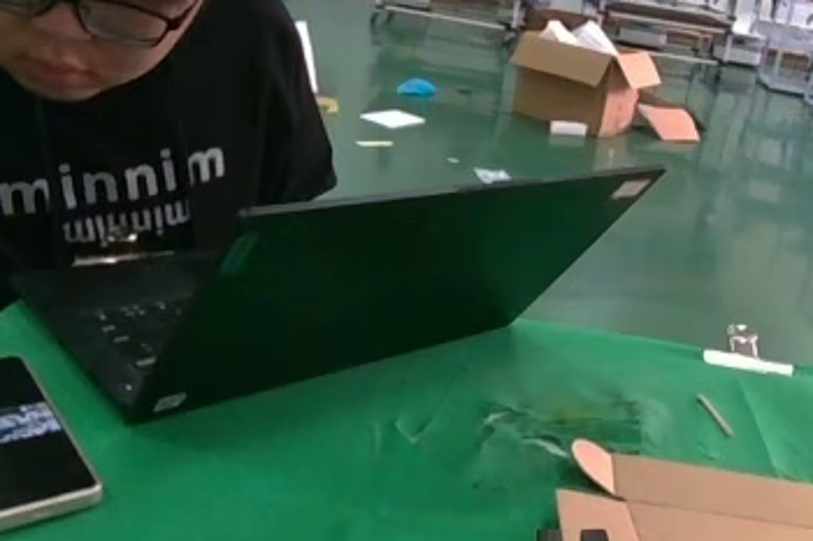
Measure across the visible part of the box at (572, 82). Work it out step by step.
Physical size ~ 58.7 cm
Endpoints: (516, 69), (636, 98)
Apparent size = sqrt((636 - 516)**2 + (98 - 69)**2) = 123 px
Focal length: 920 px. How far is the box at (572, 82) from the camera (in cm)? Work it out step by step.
Depth = focal length * physical size / apparent size = 920 * 58.7 / 123 = 439.1 cm
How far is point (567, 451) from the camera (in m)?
0.604
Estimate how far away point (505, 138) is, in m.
3.990
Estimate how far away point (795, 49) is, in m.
5.827
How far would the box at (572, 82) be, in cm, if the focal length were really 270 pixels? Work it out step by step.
Depth = focal length * physical size / apparent size = 270 * 58.7 / 123 = 128.9 cm
